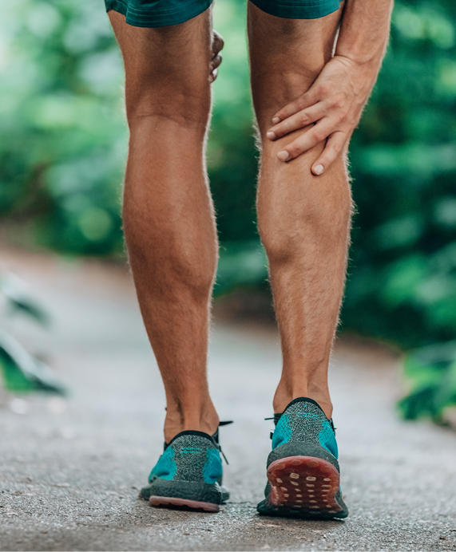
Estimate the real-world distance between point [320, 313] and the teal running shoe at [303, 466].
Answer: 0.20 meters
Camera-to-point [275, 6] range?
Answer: 1.24 meters
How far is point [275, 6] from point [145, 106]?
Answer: 0.21 meters
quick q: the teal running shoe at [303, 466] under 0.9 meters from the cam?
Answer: No
